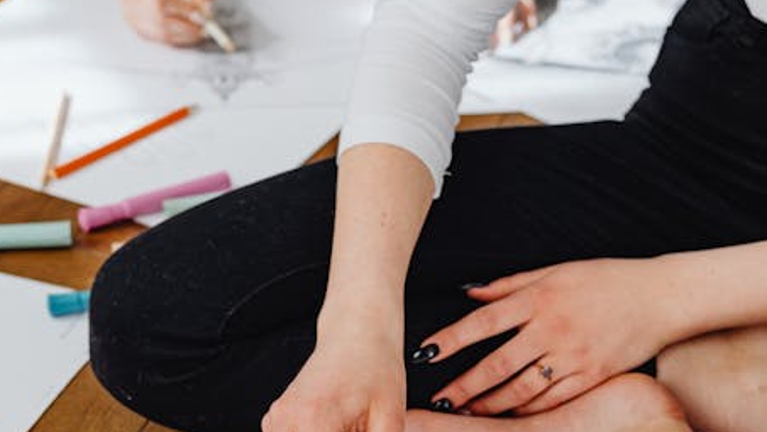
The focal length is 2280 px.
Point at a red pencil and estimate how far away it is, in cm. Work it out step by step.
Pixel: (121, 143)
Edges: (49, 177), (193, 107)
Span in the image = √((193 - 49)² + (177 - 107)²) = 160 px
Physical span ≈ 15.2 cm
Distance = focal length · physical span / span in the image = 2280 · 15.2 / 160 = 216.6 cm
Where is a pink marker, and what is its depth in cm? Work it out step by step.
Pixel: (151, 200)
Edges: (80, 222), (229, 177)
Span in the image = √((229 - 80)² + (222 - 177)²) = 156 px
Physical span ≈ 14.3 cm
Distance = focal length · physical span / span in the image = 2280 · 14.3 / 156 = 209.0 cm
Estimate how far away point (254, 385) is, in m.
1.772
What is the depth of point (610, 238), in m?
1.799
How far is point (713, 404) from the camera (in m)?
1.751
